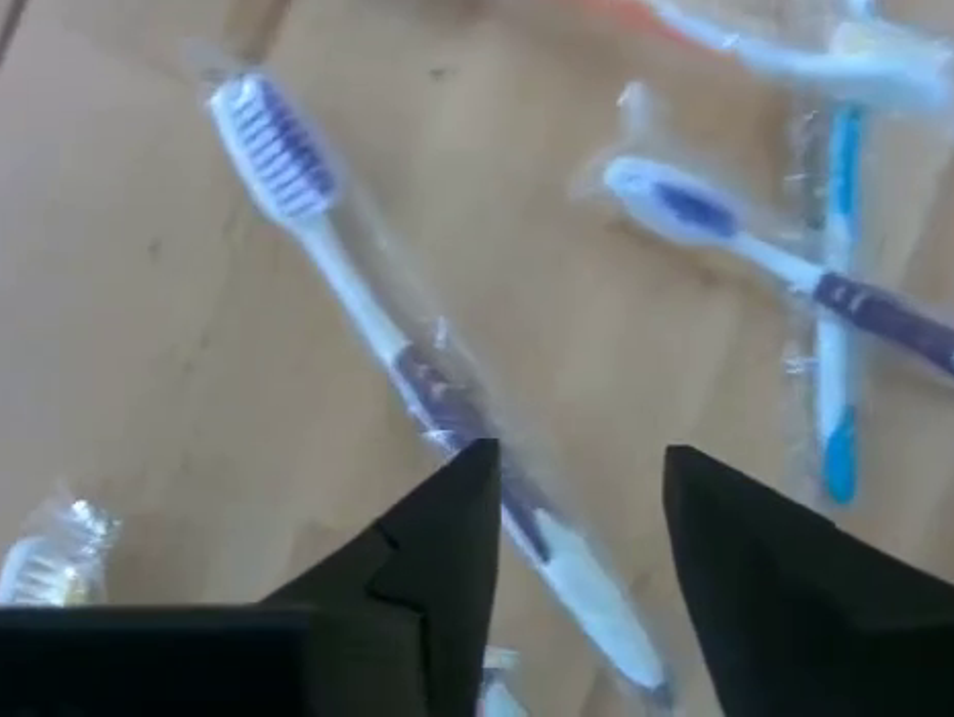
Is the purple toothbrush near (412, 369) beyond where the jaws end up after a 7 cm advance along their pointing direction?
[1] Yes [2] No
2
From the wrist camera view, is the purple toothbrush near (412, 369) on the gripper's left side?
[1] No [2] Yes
2
